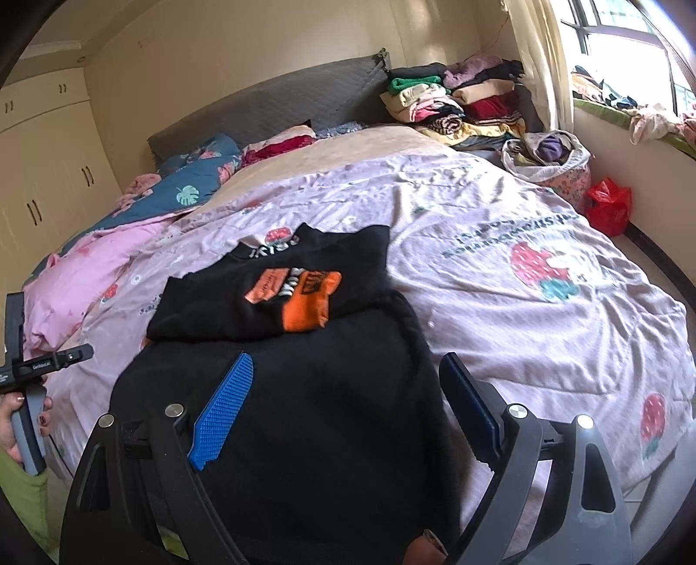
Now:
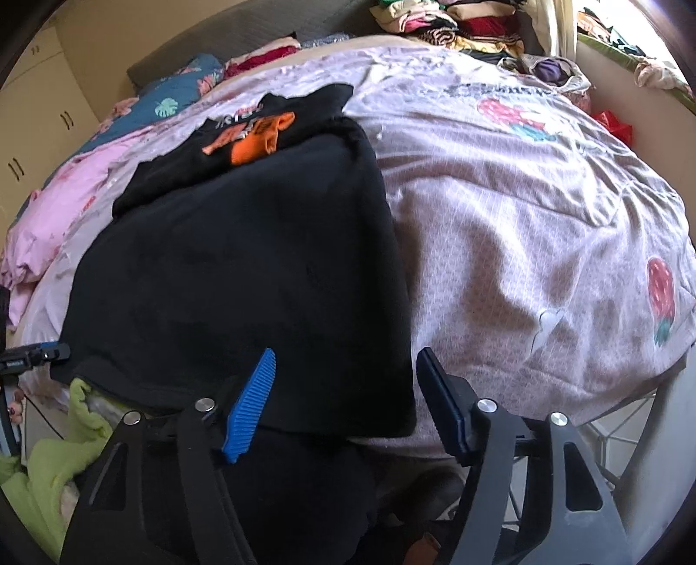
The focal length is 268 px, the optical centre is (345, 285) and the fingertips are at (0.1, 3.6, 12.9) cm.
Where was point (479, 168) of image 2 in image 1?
[518, 368]
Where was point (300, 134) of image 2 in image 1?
[350, 305]
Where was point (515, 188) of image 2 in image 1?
[544, 379]
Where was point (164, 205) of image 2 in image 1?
[213, 358]
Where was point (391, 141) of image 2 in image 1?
[443, 331]
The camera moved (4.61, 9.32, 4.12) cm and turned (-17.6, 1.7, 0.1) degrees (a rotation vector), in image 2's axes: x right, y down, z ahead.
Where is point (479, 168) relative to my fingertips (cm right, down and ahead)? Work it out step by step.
Match in image 1: (518, 368)
Lens distortion: too large to triangulate
Depth by eye ≈ 16.1 cm
Right of the camera ≈ 9.5 cm
Down from the camera ≈ -8.3 cm
Offset = (right, down, depth) - fingertips = (9.5, -8.3, 16.1) - (0.1, 3.6, 12.9) = (9.4, -11.9, 3.2) cm
Between the fingers? no
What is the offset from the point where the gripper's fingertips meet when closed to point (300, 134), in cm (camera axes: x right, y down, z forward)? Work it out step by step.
Match in image 1: (350, 305)
Lens distortion: too large to triangulate
Depth by eye ≈ 25.0 cm
Right of the camera ≈ -4.8 cm
Down from the camera ≈ -16.1 cm
Offset = (right, down, depth) - fingertips = (-4.8, -16.1, 25.0) - (0.1, 3.6, 12.9) = (-4.9, -19.7, 12.1) cm
Between the fingers? no
